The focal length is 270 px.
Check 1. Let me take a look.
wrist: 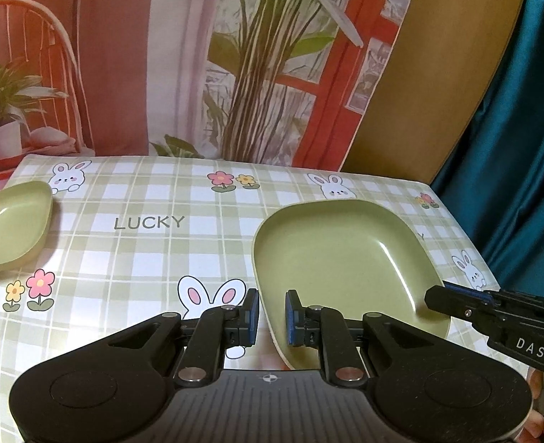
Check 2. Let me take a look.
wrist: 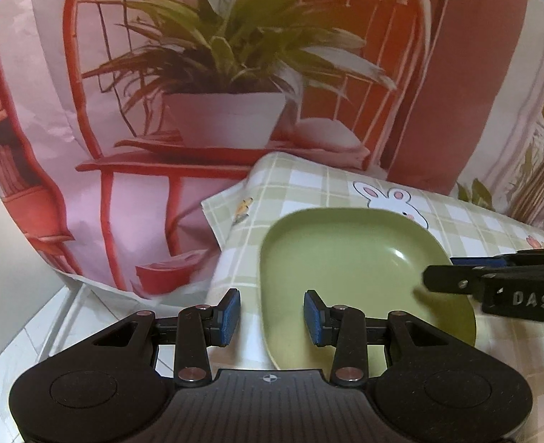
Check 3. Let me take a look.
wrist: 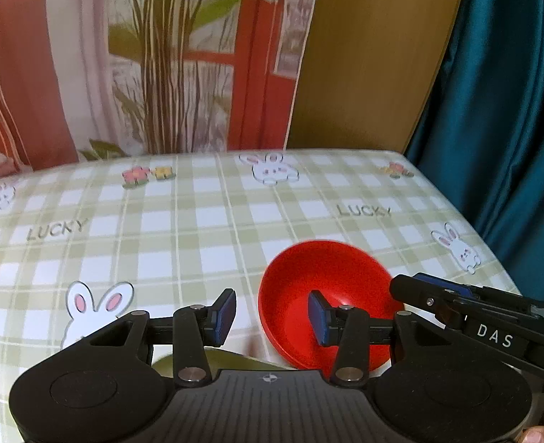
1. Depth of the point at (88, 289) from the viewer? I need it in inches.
8.4
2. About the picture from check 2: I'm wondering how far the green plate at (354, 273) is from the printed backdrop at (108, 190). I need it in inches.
14.6
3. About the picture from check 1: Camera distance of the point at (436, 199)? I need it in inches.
21.9
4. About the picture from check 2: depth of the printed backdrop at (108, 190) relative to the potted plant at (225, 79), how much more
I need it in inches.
4.1
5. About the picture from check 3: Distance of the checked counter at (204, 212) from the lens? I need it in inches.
12.3
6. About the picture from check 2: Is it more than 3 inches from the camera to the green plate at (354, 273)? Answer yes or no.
Yes
